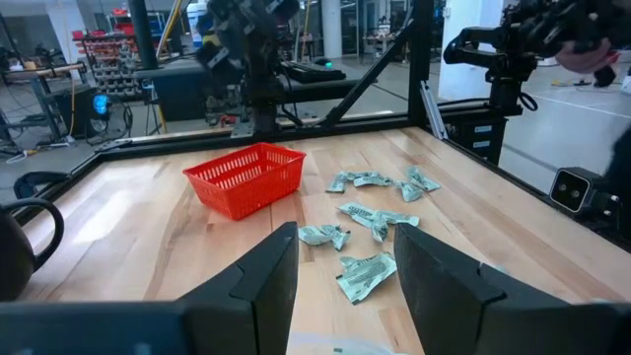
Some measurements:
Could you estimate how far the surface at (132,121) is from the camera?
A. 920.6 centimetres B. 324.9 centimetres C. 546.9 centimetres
B
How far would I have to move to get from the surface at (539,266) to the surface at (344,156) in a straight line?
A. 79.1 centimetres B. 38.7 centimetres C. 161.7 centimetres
B
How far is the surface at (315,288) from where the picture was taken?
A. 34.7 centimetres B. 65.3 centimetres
A
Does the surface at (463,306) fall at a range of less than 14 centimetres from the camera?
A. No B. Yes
B
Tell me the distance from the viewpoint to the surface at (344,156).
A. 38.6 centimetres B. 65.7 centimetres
B
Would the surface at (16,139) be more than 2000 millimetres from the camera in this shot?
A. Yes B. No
A
